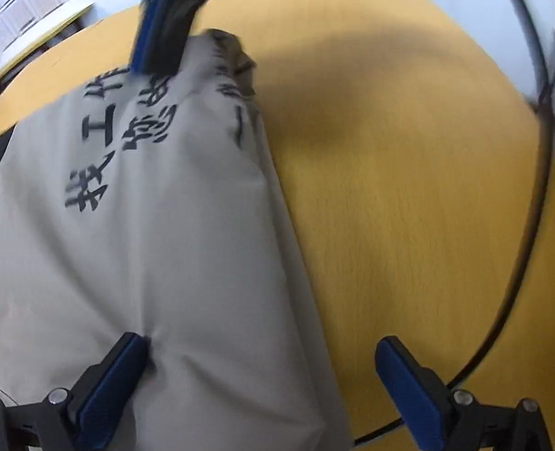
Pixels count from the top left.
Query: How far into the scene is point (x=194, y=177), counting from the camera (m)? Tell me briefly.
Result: Relative to the camera, point (x=194, y=177) sits at a depth of 0.109 m.
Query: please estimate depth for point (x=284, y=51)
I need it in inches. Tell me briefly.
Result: Looking through the camera, point (x=284, y=51) is about 10.6 in away.
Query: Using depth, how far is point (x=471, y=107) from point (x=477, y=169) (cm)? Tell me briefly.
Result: The segment joining point (x=471, y=107) and point (x=477, y=169) has a length of 8.8 cm.
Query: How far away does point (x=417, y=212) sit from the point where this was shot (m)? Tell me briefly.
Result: From the lens, point (x=417, y=212) is about 0.166 m away.
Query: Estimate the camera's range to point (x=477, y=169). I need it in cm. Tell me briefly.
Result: Measured from the camera, point (x=477, y=169) is 18.0 cm away.
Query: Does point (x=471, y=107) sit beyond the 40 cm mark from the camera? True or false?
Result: False
